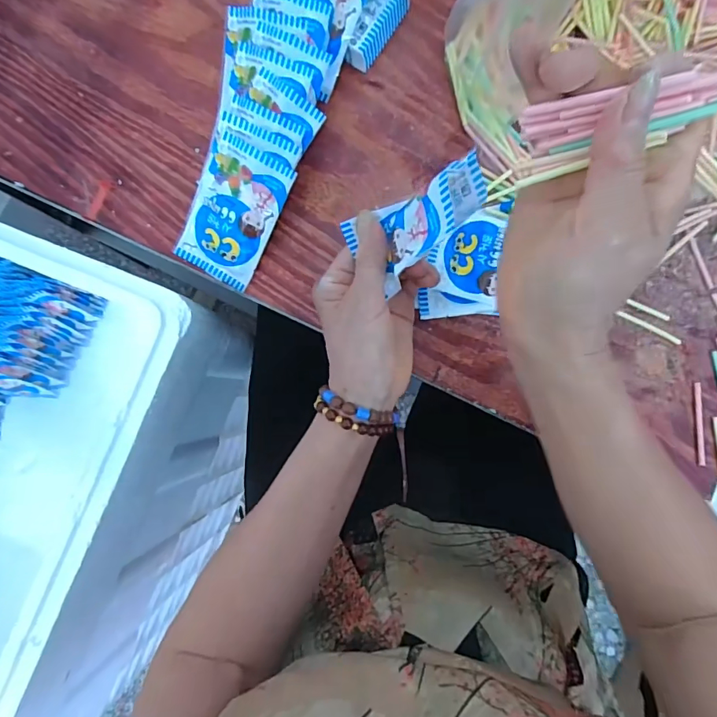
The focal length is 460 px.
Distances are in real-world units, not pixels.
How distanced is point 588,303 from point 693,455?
0.240m

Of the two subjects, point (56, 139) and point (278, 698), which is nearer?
point (278, 698)

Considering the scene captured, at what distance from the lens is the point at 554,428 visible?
0.259 meters

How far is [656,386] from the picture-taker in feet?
1.183

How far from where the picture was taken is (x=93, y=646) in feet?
1.428

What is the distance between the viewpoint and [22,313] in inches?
19.05

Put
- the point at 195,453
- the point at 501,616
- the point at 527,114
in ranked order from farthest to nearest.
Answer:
the point at 195,453 > the point at 501,616 > the point at 527,114

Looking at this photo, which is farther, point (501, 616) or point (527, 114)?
point (501, 616)

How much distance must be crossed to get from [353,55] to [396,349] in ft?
0.814

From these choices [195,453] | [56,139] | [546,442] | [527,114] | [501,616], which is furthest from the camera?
[195,453]

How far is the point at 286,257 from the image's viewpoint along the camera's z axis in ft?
1.246

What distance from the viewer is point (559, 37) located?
0.371 meters

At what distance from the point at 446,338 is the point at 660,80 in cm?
21.8

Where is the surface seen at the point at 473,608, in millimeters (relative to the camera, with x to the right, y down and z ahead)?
(88, 192, 350)

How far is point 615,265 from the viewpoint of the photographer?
0.197 metres

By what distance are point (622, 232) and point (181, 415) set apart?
37.7 cm

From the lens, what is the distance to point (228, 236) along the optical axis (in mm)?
366

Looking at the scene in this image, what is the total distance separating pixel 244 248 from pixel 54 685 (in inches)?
15.83

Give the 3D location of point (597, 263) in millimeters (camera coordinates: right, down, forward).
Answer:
(103, -41, 196)

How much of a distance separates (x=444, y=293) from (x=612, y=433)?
166 millimetres

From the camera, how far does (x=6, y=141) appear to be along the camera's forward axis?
39.5 centimetres

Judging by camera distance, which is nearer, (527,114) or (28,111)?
(527,114)

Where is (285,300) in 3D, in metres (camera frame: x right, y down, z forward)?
(-0.061, -0.048, 0.378)
